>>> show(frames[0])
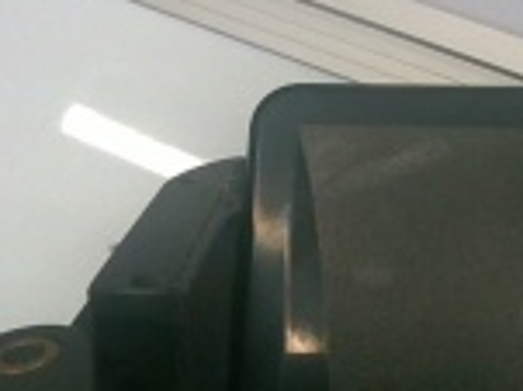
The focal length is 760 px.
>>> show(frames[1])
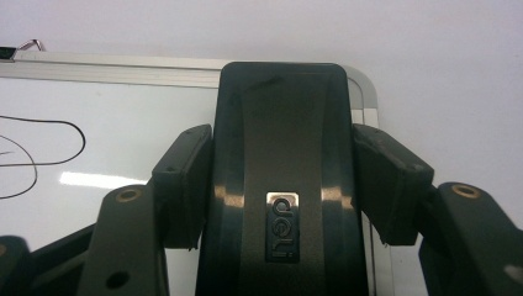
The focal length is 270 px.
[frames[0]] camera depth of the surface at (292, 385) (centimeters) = 7.9
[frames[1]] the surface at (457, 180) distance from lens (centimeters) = 12.8
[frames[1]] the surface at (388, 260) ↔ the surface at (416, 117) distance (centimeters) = 7.8
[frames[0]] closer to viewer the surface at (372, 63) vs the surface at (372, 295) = surface at (372, 295)
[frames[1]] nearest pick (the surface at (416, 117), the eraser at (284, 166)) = eraser at (284, 166)
